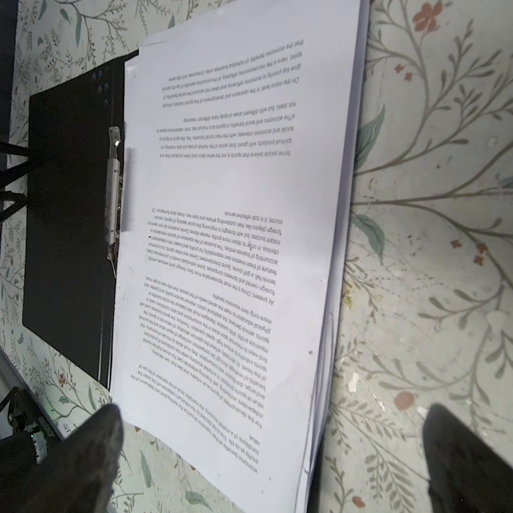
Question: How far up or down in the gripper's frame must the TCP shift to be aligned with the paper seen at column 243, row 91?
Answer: 7.0 centimeters up

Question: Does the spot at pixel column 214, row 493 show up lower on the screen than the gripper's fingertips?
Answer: Yes

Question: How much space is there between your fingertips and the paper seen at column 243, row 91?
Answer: approx 19.1 centimeters

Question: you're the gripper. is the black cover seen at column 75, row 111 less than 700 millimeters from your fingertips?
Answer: Yes

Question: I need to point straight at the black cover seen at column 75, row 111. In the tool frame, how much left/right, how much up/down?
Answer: 22.6 centimeters to the left and 3.8 centimeters up

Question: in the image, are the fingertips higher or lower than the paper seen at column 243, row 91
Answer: Lower

